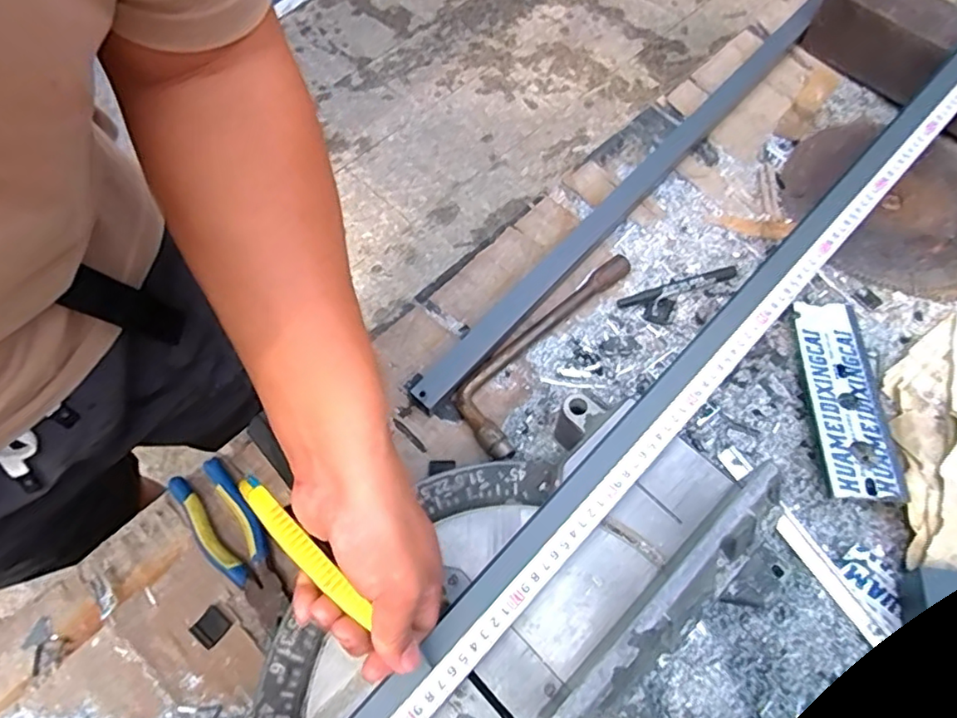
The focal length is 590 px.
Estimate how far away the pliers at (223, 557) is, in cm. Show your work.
Opposite edges: (180, 476), (269, 630)
True size across the view: about 15.6 cm
Size in the image = sqrt((269 - 180)^2 + (630 - 476)^2) = 178 px
Distance = focal length * true size / size in the image = 590 * 15.6 / 178 = 51.7 cm
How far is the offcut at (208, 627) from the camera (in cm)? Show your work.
Opposite edges: (224, 611), (197, 641)
True size across the view: about 3.3 cm
Size in the image = sqrt((224 - 197)^2 + (641 - 611)^2) = 40 px
Distance = focal length * true size / size in the image = 590 * 3.3 / 40 = 48.7 cm
